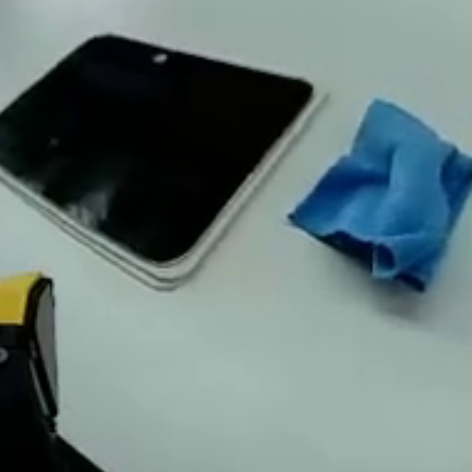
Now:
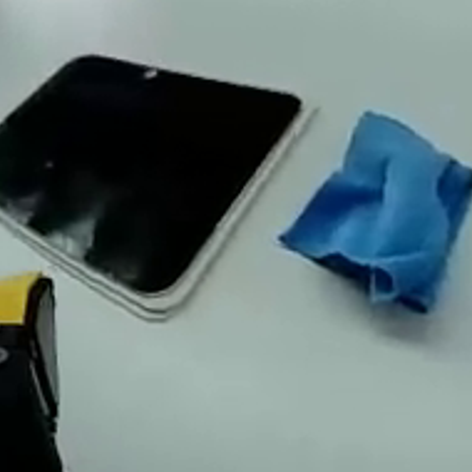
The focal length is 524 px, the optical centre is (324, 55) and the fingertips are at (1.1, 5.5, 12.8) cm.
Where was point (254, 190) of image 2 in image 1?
[264, 170]
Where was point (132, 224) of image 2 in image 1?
[145, 197]
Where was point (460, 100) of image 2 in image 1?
[467, 92]
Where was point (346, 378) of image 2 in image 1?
[347, 352]
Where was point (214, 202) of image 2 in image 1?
[226, 180]
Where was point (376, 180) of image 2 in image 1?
[383, 165]
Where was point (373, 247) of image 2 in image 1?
[377, 226]
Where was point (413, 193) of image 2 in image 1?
[418, 179]
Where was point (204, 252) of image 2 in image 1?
[214, 226]
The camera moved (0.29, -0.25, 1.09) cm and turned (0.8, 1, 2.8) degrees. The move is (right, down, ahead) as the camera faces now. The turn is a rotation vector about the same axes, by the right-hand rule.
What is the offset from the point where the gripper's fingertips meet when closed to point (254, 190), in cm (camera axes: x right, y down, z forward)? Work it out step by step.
Same point in image 1: (264, 170)
Lens distortion: small
Without the rotation = (264, 170) rotated by (-0.8, -1, -2.8) degrees = (260, 181)
Disparity in y = 181 - 190 = -9 px, too small to triangulate
Depth ≈ 26.5 cm
Right of the camera ≈ -3.6 cm
Down from the camera ≈ 7.0 cm
From the fingertips = (right, down, depth) - fingertips = (-3.6, 7.0, 26.5) - (1.1, 5.5, 12.8) = (-4.7, 1.5, 13.7) cm
Between the fingers? no
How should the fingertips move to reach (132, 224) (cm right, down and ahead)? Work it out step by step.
Same point in image 1: (145, 197)
Lens distortion: too large to triangulate
Depth ≈ 25.3 cm
Right of the camera ≈ -10.1 cm
Down from the camera ≈ 8.9 cm
From the fingertips = (right, down, depth) - fingertips = (-10.1, 8.9, 25.3) - (1.1, 5.5, 12.8) = (-11.2, 3.4, 12.5) cm
Between the fingers? no
